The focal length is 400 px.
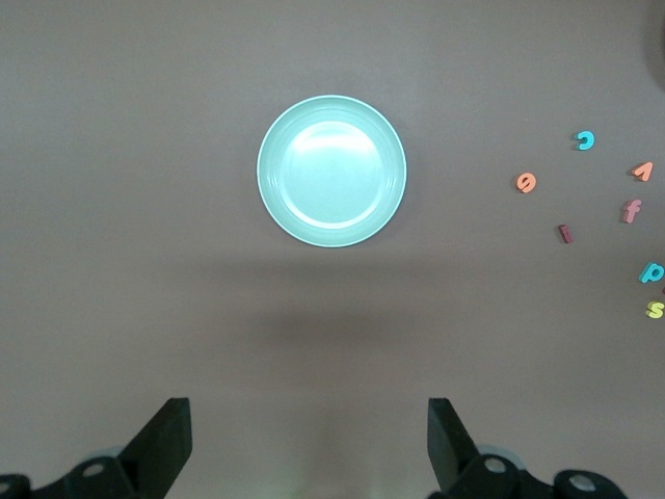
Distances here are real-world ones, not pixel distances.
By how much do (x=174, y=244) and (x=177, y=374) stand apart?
200mm

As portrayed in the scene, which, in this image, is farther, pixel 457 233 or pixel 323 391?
pixel 323 391

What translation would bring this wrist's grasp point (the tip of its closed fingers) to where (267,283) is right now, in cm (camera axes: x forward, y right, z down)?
(41.7, -8.8, -2.0)

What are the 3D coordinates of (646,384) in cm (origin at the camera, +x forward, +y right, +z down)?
(62.0, 48.3, 20.2)

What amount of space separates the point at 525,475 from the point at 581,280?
574mm

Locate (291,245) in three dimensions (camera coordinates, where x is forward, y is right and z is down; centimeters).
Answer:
(57.2, -6.3, -1.1)

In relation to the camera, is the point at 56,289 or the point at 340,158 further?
the point at 56,289

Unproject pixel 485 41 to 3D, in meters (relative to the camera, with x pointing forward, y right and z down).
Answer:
(0.523, 0.196, -0.279)

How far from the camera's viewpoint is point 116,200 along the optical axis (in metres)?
0.556

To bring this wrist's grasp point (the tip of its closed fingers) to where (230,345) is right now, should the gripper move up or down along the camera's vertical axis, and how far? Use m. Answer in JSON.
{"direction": "down", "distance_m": 0.074}

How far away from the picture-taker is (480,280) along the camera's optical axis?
584 mm

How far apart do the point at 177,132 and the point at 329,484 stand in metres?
0.584

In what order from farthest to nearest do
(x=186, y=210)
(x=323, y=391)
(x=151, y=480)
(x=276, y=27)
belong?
1. (x=323, y=391)
2. (x=186, y=210)
3. (x=276, y=27)
4. (x=151, y=480)

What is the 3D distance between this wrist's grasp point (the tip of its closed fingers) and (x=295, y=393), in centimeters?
47.8

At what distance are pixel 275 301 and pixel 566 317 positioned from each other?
433 millimetres

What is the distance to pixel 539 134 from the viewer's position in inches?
21.53

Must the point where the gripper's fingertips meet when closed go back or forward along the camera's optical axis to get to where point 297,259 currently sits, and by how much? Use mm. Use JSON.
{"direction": "forward", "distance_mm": 411}

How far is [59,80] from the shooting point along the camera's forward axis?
0.525 metres

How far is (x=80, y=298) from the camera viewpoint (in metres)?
0.582

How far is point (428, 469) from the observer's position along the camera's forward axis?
0.643m

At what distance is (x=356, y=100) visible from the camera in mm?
511

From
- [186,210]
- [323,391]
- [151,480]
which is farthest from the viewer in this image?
[323,391]

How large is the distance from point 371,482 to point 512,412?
0.827 feet

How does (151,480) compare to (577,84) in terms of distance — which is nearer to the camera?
(151,480)

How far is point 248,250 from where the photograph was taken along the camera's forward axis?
1.876 feet

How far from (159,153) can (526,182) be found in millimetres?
505

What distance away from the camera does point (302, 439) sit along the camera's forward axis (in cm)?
63.0
